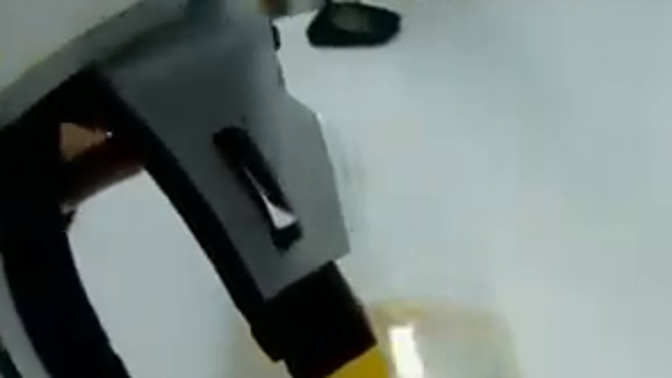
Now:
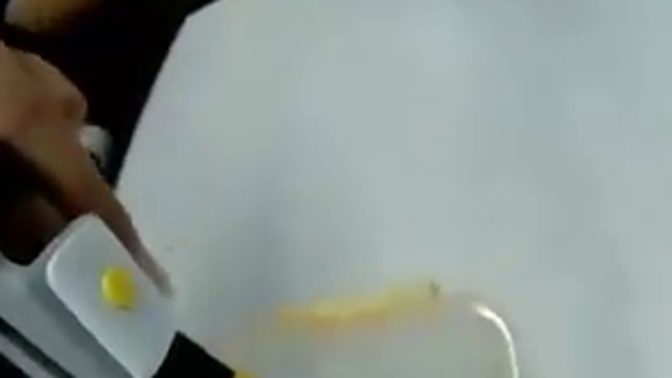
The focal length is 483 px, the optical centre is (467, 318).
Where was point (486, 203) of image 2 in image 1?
[449, 245]
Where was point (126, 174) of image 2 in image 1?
[84, 210]
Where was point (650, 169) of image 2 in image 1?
[590, 215]
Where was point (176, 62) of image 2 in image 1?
hidden
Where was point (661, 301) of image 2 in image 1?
[609, 323]
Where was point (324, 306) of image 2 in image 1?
hidden
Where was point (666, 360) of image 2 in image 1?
[619, 371]
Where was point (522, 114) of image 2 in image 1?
[476, 170]
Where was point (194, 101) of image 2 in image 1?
hidden
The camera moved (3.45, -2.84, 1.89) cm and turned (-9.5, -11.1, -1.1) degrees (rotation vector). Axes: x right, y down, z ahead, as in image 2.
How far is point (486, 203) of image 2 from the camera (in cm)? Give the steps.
In image 1: (449, 245)
Lens distortion: small
With the camera's turn undone = (449, 245) rotated by (9.5, 11.1, 1.1) degrees = (547, 159)
Disparity in x = 547 - 486 = 61 px
Pixels from centre = 547 - 467 = 80 px
Depth = (focal length · move right - pixels from centre · move ahead) / disparity = (483 · 3.45 - 80 · 1.89) / 61 = (1666.35 - 151.2) / 61 = 1515.15 / 61 = 24.8 cm
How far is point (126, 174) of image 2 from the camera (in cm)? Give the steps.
In image 1: (84, 210)
Lens distortion: too large to triangulate
Estimated depth ≈ 33.5 cm
